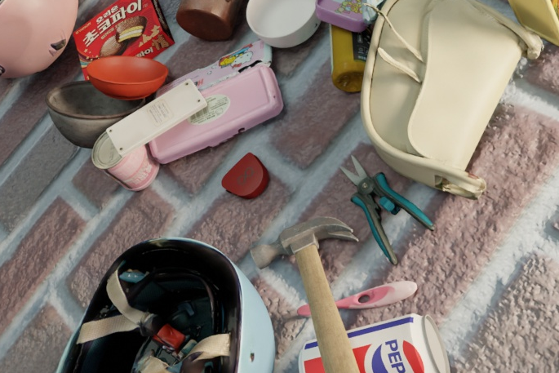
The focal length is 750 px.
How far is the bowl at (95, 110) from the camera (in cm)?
111.0
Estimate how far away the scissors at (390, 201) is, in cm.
84.1
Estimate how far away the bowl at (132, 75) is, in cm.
111.8
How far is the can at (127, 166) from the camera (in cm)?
105.1
